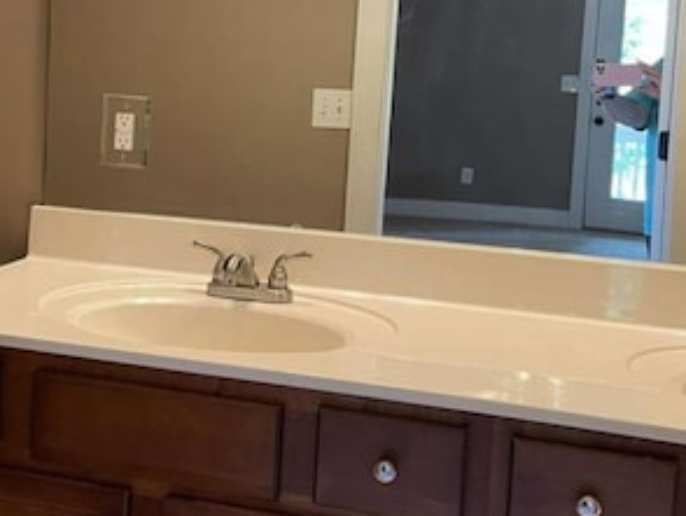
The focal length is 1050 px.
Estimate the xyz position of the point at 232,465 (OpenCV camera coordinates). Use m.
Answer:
(-0.15, 0.27, 1.41)

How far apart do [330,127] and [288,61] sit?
0.14 m

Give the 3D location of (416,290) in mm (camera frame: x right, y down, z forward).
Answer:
(122, 54, 1826)

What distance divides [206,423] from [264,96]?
687mm

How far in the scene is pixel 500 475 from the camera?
4.38ft

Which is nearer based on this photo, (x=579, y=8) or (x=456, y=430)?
(x=456, y=430)

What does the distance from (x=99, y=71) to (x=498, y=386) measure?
3.21 ft

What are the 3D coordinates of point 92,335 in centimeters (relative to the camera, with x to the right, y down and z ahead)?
(-35, 11, 147)

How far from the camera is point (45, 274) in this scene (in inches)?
72.0

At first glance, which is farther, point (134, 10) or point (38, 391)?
point (134, 10)

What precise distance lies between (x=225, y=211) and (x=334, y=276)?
23 centimetres

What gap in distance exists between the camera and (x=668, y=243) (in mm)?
1754

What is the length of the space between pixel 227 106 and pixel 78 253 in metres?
0.40

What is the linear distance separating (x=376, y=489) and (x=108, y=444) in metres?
0.37

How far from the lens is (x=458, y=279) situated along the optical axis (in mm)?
1808

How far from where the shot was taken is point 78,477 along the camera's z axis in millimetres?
1472

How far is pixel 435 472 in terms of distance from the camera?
4.45ft

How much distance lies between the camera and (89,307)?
168 centimetres

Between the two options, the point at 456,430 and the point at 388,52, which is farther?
the point at 388,52

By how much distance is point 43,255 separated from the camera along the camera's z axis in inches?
76.5

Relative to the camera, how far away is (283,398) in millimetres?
1386
